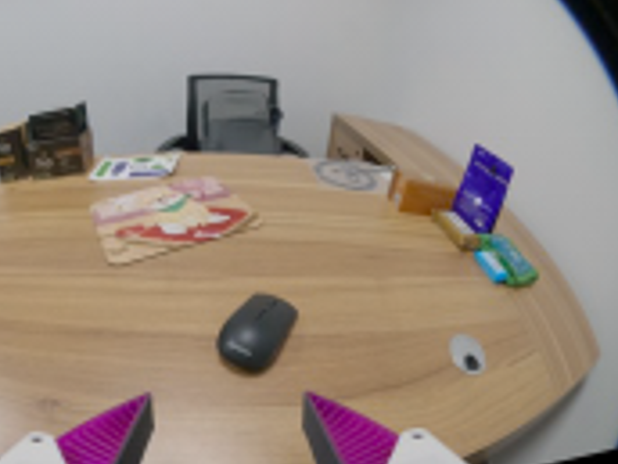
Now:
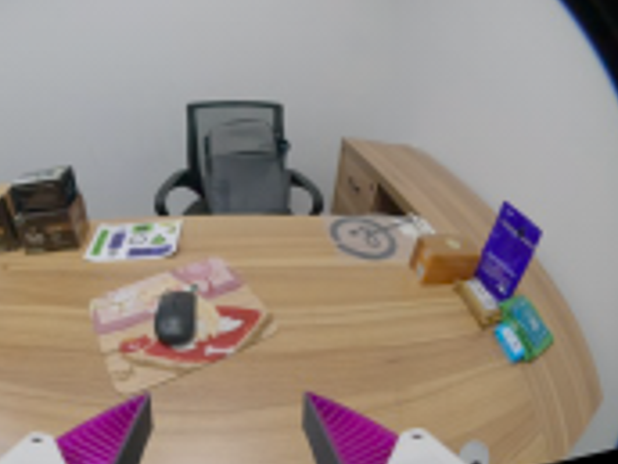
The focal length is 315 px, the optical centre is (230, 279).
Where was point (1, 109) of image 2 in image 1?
[10, 79]
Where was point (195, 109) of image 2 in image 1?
[196, 80]
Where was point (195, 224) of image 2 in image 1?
[191, 158]
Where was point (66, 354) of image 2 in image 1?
[65, 240]
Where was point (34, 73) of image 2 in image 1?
[44, 46]
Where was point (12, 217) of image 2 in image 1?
[25, 146]
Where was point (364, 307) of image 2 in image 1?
[344, 218]
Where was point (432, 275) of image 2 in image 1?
[409, 203]
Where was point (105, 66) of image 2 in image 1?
[113, 41]
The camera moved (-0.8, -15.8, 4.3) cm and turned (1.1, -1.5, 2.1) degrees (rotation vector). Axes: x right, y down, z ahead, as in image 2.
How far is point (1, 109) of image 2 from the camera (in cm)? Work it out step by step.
Same point in image 1: (10, 79)
Lens distortion: too large to triangulate
Depth by eye ≈ 134.5 cm
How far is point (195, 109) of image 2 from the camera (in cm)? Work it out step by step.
Same point in image 1: (196, 80)
Lens distortion: too large to triangulate
Depth by eye ≈ 122.7 cm
